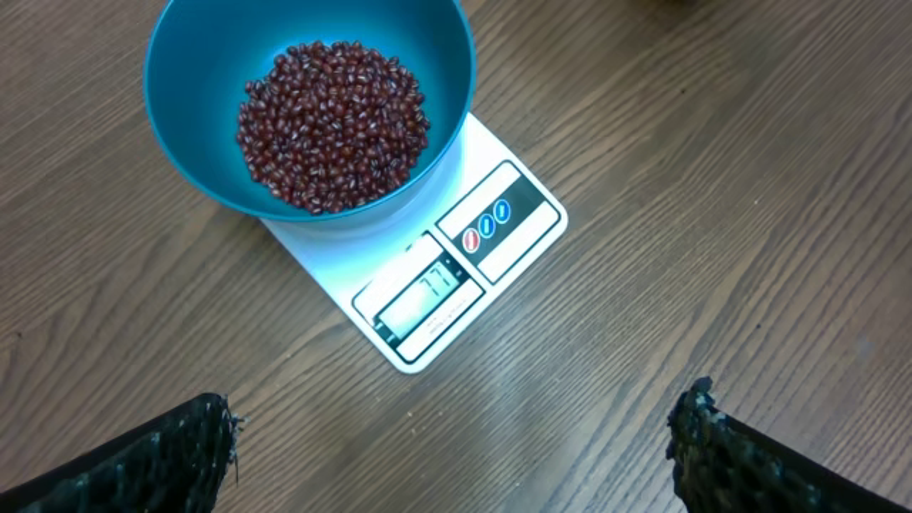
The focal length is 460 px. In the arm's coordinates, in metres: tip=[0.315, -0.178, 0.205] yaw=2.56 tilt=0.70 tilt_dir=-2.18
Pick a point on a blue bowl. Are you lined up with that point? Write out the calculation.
Blue bowl: pixel (220, 37)
Where the gripper would land if lowered straight down: (448, 388)
Error right in the image ≈ -0.136 m
Error up in the image ≈ 0.199 m
Image right, in the arm's axes = (cos(yaw), sin(yaw)) = (cos(2.56), sin(2.56)) = (-0.836, 0.549)
Image up, in the arm's axes = (-sin(yaw), cos(yaw)) = (-0.549, -0.836)
Move = error right · image right + error up · image up = -0.136 · (-0.836, 0.549) + 0.199 · (-0.549, -0.836) = (0.004, -0.241) m
Goal = tip + move = (0.315, -0.178) + (0.004, -0.241) = (0.319, -0.419) m
Length of the move = √(0.004² + (-0.241)²) = 0.241 m
Lined up (within 0.02 m)? 0.241 ≥ 0.02, so no
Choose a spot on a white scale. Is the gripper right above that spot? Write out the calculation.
White scale: pixel (413, 268)
Where the gripper would land if lowered straight down: (448, 388)
Error right in the image ≈ -0.023 m
Error up in the image ≈ 0.075 m
Image right, in the arm's axes = (cos(yaw), sin(yaw)) = (cos(2.56), sin(2.56)) = (-0.836, 0.549)
Image up, in the arm's axes = (-sin(yaw), cos(yaw)) = (-0.549, -0.836)
Move = error right · image right + error up · image up = -0.023 · (-0.836, 0.549) + 0.075 · (-0.549, -0.836) = (-0.022, -0.075) m
Goal = tip + move = (0.315, -0.178) + (-0.022, -0.075) = (0.293, -0.253) m
Length of the move = √((-0.022)² + (-0.075)²) = 0.078 m
Lined up (within 0.02 m)? 0.078 ≥ 0.02, so no
